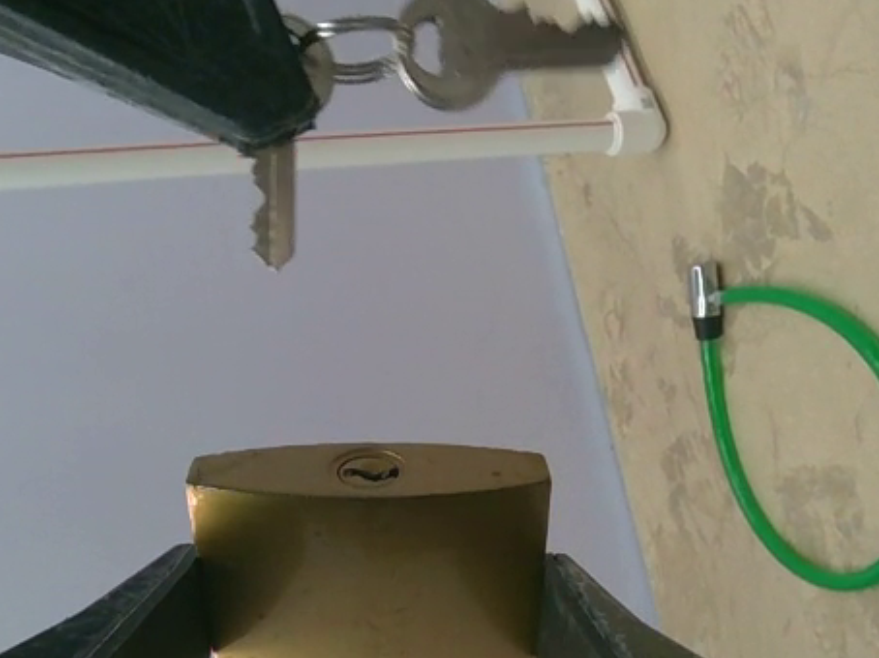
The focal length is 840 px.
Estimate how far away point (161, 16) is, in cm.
11.7
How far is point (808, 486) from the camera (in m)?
0.58
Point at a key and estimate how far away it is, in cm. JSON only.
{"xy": [494, 39], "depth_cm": 13.6}
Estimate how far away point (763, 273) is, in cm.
58.9
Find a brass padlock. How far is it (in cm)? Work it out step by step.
Pixel: (368, 542)
Endpoints: (202, 575), (541, 575)
Apparent span = 541 - 202 = 339 px
Actual span: about 5.4 cm
Depth = focal length * actual span / apparent span = 840 * 5.4 / 339 = 13.4 cm
